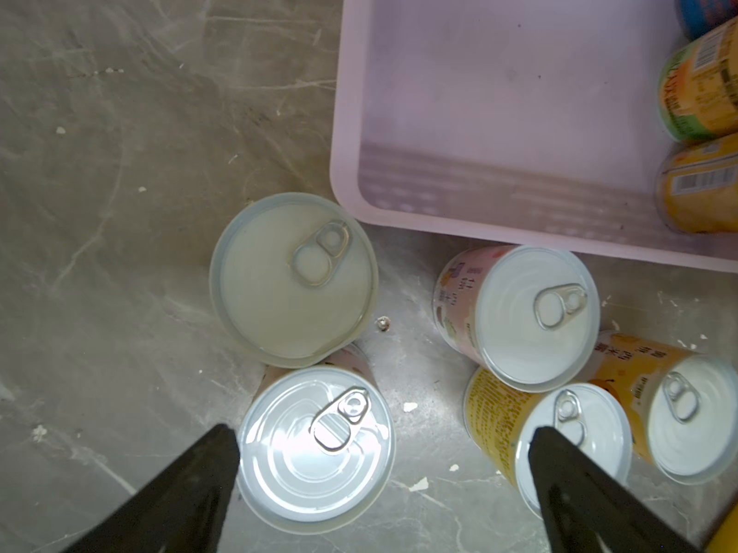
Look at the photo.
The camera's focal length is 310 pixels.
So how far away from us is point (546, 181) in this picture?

Approximately 22.7 cm

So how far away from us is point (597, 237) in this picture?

Approximately 23.6 cm

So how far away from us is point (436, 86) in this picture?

Approximately 21.0 cm

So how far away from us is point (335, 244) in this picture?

Approximately 14.7 cm

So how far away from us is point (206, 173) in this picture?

Approximately 19.2 cm

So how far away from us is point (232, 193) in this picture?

Approximately 19.5 cm

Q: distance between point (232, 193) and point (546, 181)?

Approximately 22.2 cm

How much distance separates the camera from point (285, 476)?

Approximately 15.0 cm

